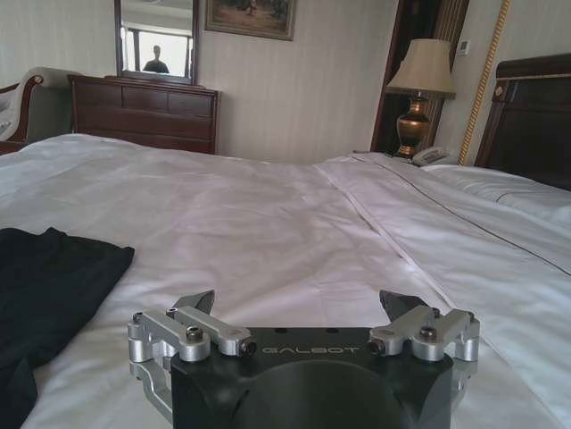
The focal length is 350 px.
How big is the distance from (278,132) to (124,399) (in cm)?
335.5

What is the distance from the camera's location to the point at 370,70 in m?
3.406

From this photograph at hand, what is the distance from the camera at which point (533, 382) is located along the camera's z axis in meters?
0.379

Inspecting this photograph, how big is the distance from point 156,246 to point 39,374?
0.304m

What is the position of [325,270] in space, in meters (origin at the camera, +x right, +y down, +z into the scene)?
(0.079, 0.096, 0.628)

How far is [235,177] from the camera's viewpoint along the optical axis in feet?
3.815

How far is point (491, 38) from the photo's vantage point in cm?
194.2

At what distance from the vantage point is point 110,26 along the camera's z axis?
3061 mm

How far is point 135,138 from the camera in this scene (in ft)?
9.630

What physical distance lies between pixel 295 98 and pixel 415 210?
112.11 inches

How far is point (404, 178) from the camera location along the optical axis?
3.690 feet

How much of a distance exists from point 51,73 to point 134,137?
0.709m

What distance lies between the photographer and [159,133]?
9.647 ft

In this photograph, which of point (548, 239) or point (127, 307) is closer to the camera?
point (127, 307)

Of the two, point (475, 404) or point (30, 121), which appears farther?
point (30, 121)

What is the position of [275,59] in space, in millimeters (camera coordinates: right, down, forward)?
(-56, -1489, 3293)

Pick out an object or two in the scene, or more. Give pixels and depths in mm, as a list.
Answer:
- shirt [53, 267]: 516 mm

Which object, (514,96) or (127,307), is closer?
(127,307)
